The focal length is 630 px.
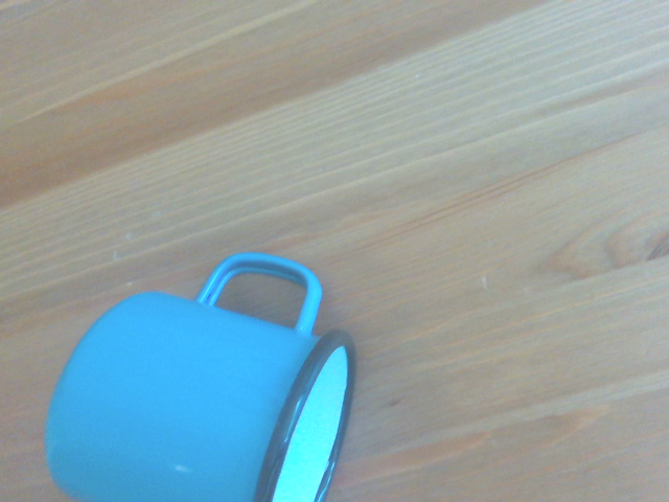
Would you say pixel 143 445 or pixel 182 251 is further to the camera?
pixel 182 251

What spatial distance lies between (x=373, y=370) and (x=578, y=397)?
0.078 m

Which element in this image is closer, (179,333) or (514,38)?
(179,333)

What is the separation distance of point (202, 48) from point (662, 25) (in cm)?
18.1

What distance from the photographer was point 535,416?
0.245m

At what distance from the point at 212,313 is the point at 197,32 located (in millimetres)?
128

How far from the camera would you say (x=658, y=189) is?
23.6 centimetres

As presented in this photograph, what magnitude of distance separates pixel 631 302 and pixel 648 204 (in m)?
0.037

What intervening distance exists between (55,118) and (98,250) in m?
0.062

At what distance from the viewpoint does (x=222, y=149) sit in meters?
0.270

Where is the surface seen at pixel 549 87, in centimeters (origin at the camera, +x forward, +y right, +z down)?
(24.4, 8.3, -6.6)

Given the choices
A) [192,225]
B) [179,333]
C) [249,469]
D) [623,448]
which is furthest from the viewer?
[192,225]

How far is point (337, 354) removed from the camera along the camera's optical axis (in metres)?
0.233

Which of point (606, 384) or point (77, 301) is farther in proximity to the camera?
point (77, 301)

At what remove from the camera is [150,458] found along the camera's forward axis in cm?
18.9

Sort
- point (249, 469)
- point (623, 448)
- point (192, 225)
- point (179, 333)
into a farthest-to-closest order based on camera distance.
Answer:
point (192, 225)
point (623, 448)
point (179, 333)
point (249, 469)

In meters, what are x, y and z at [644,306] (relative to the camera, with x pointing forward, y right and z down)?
(0.237, 0.116, 0.018)

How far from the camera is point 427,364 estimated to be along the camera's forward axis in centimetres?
25.3

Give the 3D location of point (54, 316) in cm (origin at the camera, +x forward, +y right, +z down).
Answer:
(28.7, -12.4, 2.5)

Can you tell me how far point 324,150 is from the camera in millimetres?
261

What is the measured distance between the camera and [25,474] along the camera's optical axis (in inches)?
11.47

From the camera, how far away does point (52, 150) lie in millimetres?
286

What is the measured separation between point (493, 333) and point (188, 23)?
0.181 metres
